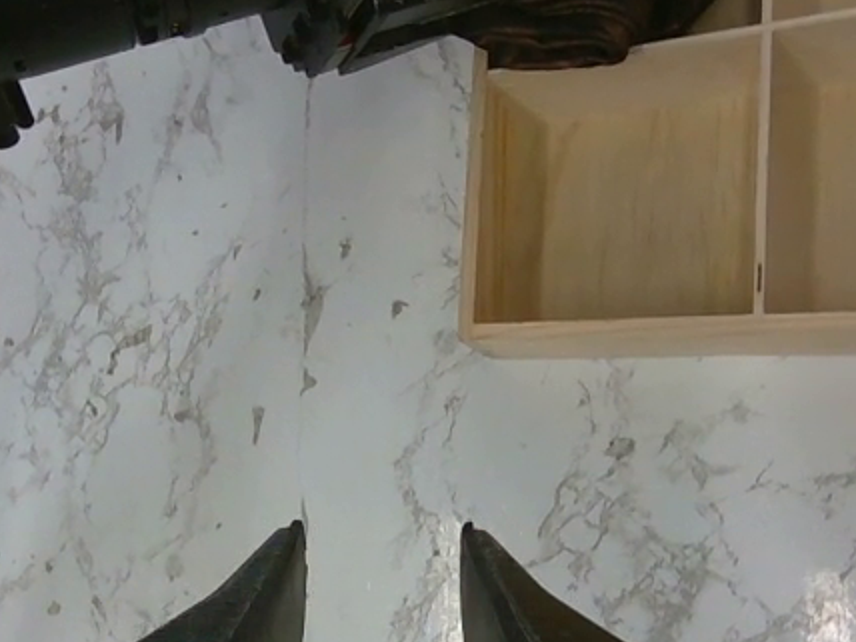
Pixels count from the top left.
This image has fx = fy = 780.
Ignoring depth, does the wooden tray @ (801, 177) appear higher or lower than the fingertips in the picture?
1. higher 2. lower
1.
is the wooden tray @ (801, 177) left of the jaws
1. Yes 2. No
2.
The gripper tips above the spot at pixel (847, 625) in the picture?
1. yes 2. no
1.
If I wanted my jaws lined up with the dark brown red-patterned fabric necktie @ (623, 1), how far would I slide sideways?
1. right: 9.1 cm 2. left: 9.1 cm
1.
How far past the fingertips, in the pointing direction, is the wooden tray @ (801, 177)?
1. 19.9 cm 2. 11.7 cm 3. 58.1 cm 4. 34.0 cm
1.
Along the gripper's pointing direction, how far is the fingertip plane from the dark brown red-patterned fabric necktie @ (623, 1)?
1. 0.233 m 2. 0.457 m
1.
